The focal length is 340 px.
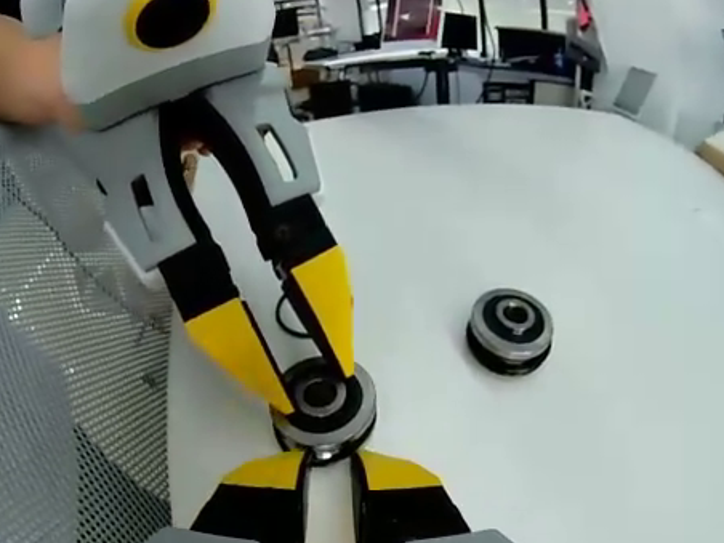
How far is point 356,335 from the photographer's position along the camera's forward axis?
16.7cm

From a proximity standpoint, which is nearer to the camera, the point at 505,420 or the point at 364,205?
the point at 505,420

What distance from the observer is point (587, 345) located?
0.149m

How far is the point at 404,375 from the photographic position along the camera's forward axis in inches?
5.78

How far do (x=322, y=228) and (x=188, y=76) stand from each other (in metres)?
0.074

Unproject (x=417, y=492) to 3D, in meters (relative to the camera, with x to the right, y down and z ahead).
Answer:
(0.017, 0.061, 0.079)

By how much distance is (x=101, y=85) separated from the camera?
0.068 metres

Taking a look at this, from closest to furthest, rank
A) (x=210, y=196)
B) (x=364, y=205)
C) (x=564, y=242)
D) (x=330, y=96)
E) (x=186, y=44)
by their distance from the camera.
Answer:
(x=186, y=44) → (x=564, y=242) → (x=364, y=205) → (x=210, y=196) → (x=330, y=96)

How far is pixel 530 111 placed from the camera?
60.1cm

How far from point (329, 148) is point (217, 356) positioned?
0.355 meters

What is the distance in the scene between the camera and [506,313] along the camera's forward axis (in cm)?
14.6

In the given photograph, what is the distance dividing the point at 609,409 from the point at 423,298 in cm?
11.7

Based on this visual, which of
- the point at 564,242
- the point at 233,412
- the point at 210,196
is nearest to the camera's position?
the point at 233,412

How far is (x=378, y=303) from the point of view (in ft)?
0.602

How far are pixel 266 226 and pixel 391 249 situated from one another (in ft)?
0.396

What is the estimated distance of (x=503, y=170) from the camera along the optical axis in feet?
1.067

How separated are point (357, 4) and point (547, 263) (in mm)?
5192

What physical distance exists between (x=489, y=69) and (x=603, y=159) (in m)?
1.631

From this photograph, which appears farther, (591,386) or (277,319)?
(277,319)

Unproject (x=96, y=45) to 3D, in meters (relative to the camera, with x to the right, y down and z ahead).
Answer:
(-0.073, -0.067, 0.058)

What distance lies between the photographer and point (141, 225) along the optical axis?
0.313 feet

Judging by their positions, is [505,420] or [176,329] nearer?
[505,420]

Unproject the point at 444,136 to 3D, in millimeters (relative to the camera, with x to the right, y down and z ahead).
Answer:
(113, -180, 422)
